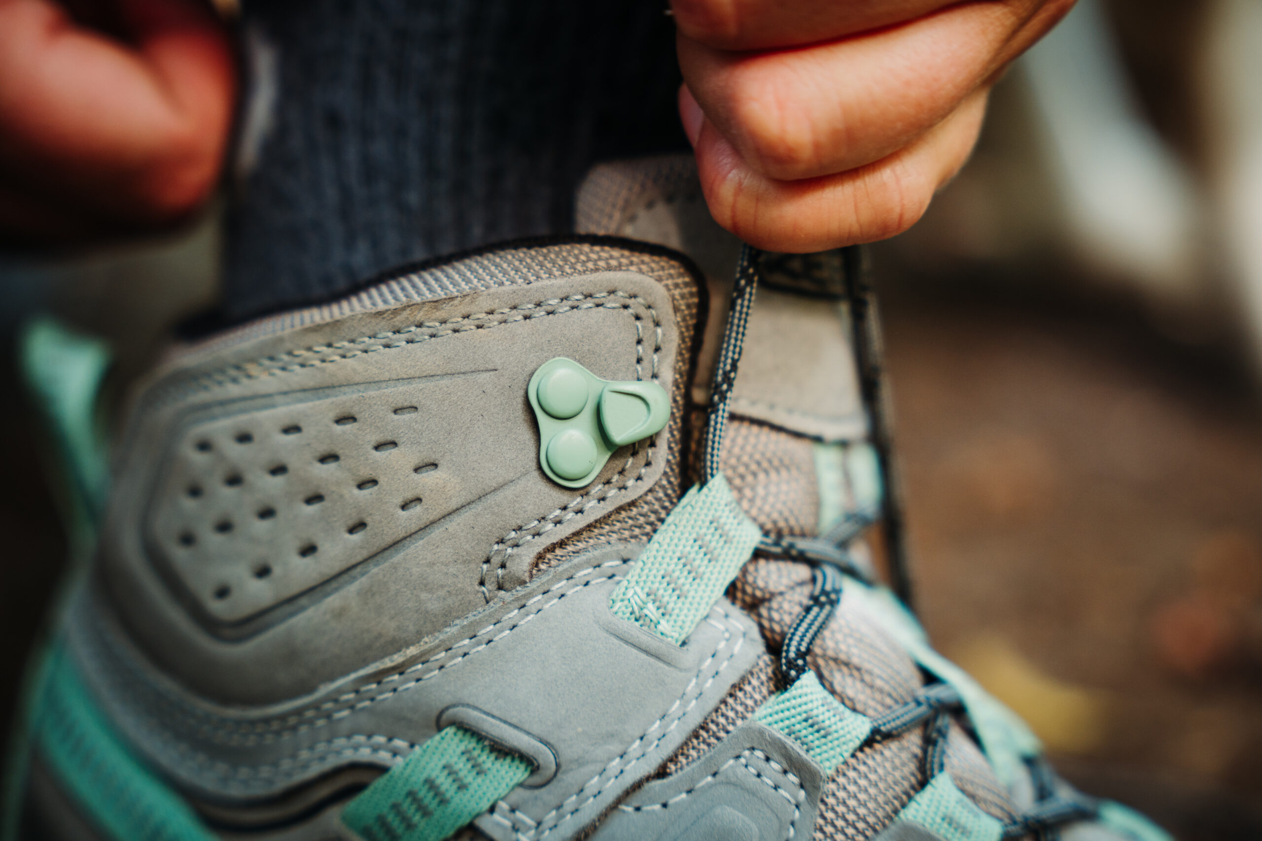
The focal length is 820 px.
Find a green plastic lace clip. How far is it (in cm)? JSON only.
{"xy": [589, 419], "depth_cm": 12.8}
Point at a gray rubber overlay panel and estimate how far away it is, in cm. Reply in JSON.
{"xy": [308, 494], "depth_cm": 13.1}
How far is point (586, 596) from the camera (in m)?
0.13
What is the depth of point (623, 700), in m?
0.13
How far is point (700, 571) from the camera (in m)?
0.13
